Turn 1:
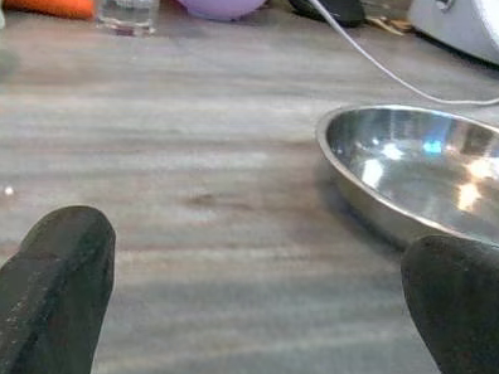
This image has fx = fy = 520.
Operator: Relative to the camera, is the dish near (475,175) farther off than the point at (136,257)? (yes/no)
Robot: yes
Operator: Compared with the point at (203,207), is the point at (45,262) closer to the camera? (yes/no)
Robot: yes
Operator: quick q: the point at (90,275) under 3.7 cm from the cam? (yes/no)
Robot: no
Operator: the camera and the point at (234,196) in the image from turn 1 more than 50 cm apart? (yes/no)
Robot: no
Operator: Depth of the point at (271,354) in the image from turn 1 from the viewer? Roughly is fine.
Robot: 17 cm
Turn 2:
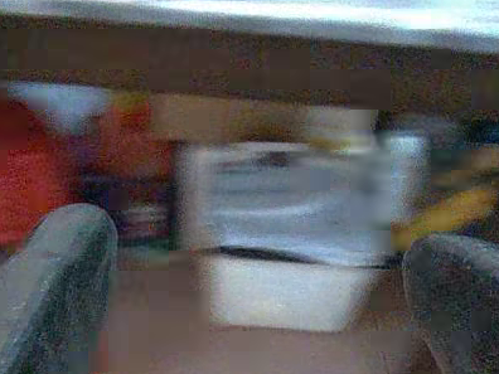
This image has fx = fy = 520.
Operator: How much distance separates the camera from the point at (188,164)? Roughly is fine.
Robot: 107 cm
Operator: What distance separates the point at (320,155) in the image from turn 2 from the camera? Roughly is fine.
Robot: 110 cm
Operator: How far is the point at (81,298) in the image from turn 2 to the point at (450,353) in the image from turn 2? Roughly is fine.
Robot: 6 cm
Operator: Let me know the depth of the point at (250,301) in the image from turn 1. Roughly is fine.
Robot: 19 cm
